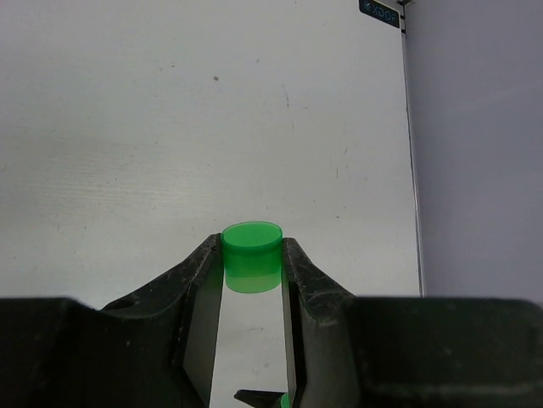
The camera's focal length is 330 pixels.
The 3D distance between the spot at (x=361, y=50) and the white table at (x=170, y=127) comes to 37.8 cm.
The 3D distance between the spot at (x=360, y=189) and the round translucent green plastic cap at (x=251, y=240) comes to 44.4 cm.
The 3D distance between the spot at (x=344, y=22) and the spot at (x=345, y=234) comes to 35.6 cm.
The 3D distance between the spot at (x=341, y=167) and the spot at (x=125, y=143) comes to 32.1 cm.
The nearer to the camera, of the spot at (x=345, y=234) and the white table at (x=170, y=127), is the white table at (x=170, y=127).
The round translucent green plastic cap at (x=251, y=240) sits 13.6 cm from the camera.
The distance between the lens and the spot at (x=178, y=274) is 9.8 cm.
